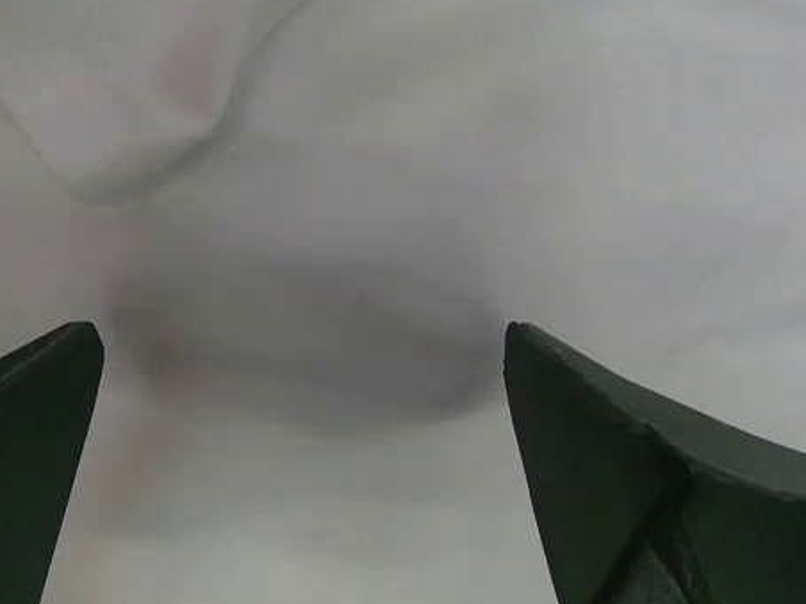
remaining stroke from fingertips to the cloth located at (296, 129):
4.4 centimeters.
the cloth located at (296, 129) lateral offset from the gripper axis:
0.1 centimeters left.
